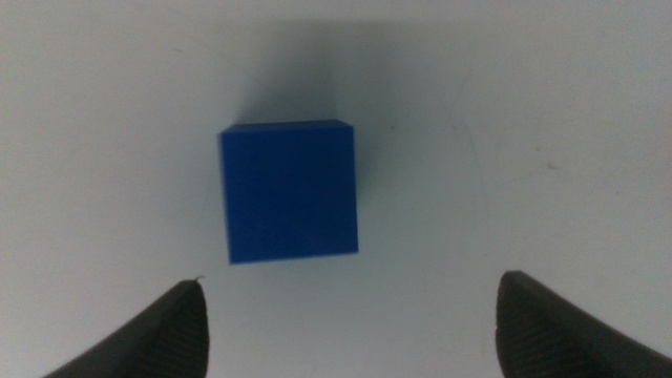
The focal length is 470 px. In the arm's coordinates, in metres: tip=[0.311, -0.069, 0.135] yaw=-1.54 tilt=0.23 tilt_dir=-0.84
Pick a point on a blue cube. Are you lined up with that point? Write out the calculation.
Blue cube: pixel (289, 191)
Going straight down, the gripper lands at: (317, 237)
Offset right in the picture ≈ -0.009 m
Offset up in the picture ≈ 0.018 m
Picture right, in the arm's axes = (cos(yaw), sin(yaw)) = (cos(-1.54), sin(-1.54)) = (0.031, -1.000)
Picture up, in the arm's axes = (-sin(yaw), cos(yaw)) = (1.000, 0.031)
Move = offset right × picture right + offset up × picture up = -0.009 × (0.031, -1.000) + 0.018 × (1.000, 0.031) = (0.018, 0.010) m
Target = tip + move = (0.311, -0.069) + (0.018, 0.010) = (0.329, -0.059) m
Length of the move = √(0.018² + 0.010²) = 0.021 m
Lined up (within 0.02 m)? 0.021 ≥ 0.02, so no
